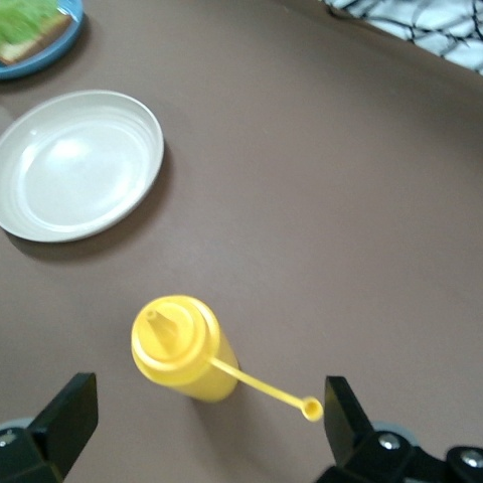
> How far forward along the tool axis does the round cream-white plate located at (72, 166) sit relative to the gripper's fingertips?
29.0 centimetres
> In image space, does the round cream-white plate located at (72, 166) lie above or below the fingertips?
above
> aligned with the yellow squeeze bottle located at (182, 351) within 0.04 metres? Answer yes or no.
yes
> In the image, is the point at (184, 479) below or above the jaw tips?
below
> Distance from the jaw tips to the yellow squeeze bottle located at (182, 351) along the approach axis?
2.2 centimetres
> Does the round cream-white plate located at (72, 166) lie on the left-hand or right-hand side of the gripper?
left
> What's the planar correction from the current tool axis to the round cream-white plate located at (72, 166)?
17.5 centimetres to the left, then 11.4 centimetres up
